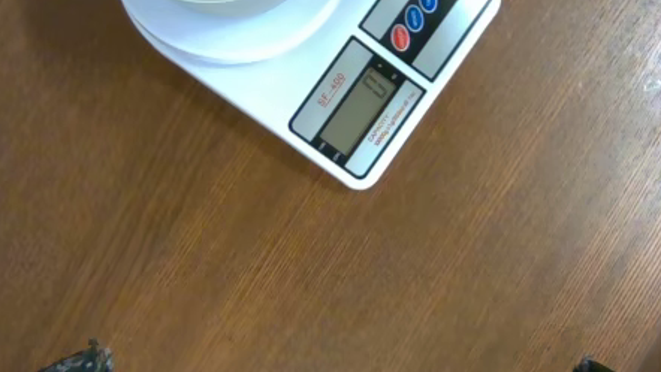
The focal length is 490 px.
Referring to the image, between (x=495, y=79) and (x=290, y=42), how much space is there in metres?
0.131

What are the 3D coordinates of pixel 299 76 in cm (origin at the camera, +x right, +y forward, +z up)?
(-1.8, 29.2, 6.4)

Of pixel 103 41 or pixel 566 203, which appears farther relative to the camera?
pixel 103 41

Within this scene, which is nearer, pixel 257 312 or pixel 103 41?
pixel 257 312

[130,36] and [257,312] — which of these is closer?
[257,312]

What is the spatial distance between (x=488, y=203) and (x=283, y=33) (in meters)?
0.161

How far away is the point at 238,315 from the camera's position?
0.303 m

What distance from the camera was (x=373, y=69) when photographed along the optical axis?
295 mm

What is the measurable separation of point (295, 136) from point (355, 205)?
0.057m

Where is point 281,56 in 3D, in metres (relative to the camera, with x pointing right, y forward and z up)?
(-0.028, 0.292, 0.077)

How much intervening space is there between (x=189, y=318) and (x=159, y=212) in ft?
0.229

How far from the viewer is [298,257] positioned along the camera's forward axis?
12.00 inches

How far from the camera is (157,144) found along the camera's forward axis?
31.6cm

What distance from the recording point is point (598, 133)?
30.4 cm

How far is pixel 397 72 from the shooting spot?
0.969ft

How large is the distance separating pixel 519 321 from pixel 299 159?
172 millimetres

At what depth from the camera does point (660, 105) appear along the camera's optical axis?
0.996 ft

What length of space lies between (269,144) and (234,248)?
0.070 metres

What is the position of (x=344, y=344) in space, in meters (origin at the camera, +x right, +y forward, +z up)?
(0.009, 0.298, -0.099)

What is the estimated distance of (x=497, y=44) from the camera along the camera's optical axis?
31.2 centimetres

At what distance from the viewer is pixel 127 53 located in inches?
12.72
